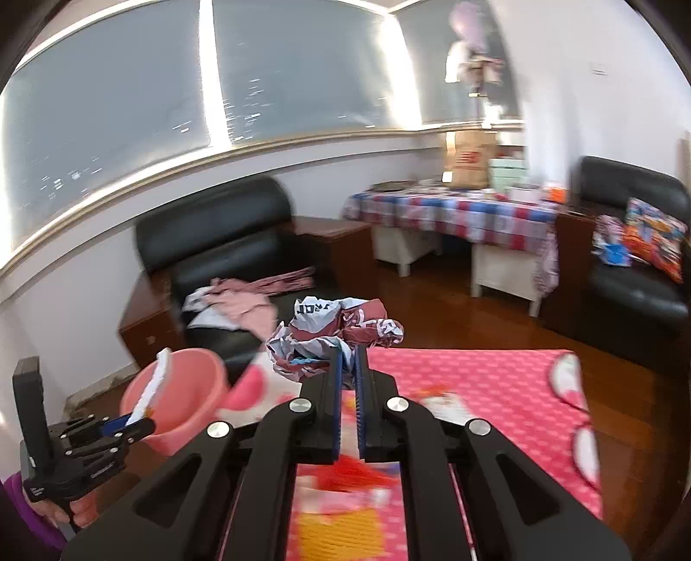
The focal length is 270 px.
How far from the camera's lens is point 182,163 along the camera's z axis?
1.059 meters

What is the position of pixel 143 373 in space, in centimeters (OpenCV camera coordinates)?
(-41.0, 17.9, 39.8)

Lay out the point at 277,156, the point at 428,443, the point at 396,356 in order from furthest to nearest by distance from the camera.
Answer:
1. the point at 277,156
2. the point at 396,356
3. the point at 428,443

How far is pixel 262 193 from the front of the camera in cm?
123.9

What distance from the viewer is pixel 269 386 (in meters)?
0.385

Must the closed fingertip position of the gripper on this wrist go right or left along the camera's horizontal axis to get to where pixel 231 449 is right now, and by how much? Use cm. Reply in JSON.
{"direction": "left", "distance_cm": 3.5}

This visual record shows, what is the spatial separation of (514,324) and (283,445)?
4.405 ft

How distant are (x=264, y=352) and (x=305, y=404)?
398 millimetres

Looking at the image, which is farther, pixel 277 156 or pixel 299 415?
pixel 277 156

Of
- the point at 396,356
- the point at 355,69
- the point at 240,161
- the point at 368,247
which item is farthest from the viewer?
the point at 355,69

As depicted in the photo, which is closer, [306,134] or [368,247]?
[368,247]

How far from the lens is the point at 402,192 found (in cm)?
159.3

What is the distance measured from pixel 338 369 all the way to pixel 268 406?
0.307 metres

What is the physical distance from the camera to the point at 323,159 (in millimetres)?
1551

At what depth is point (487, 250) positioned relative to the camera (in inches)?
47.36

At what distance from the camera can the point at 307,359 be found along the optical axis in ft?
0.425

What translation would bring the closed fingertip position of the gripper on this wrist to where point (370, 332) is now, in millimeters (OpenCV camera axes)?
(11, -11, 9)

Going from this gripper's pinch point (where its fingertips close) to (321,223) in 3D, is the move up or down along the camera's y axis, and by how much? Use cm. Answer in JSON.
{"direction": "up", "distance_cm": 29.5}

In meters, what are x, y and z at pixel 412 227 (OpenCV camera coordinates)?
(0.377, -0.331, 1.475)

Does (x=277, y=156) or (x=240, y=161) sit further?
(x=277, y=156)

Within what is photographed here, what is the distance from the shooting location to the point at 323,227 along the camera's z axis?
101.8 centimetres

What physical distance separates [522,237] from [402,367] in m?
0.979

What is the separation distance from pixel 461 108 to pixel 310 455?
2.206 metres

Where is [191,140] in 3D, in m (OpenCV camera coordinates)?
(-0.811, -0.754, 1.060)

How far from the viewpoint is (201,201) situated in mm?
1100

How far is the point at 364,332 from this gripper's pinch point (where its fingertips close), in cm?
1.6

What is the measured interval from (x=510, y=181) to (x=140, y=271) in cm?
203.9
